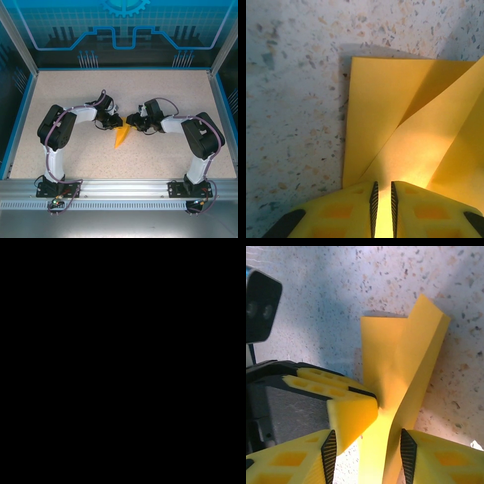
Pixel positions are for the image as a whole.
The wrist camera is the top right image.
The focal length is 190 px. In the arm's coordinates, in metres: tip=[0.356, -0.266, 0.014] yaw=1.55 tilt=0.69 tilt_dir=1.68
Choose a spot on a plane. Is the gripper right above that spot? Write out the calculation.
Plane: pixel (421, 148)
Spot straight below the gripper: (381, 187)
Offset right in the image ≈ 0.024 m
Offset up in the image ≈ 0.014 m
Image right, in the arm's axes = (cos(yaw), sin(yaw)) = (cos(1.55), sin(1.55)) = (0.021, 1.000)
Image up, in the arm's axes = (-sin(yaw), cos(yaw)) = (-1.000, 0.021)
Move = offset right × image right + offset up × image up = 0.024 × (0.021, 1.000) + 0.014 × (-1.000, 0.021) = (-0.013, 0.024) m
Goal = tip + move = (0.356, -0.266) + (-0.013, 0.024) = (0.343, -0.242) m
Distance to move = √((-0.013)² + 0.024²) = 0.027 m
Lined up (within 0.02 m)? 0.027 ≥ 0.02, so no
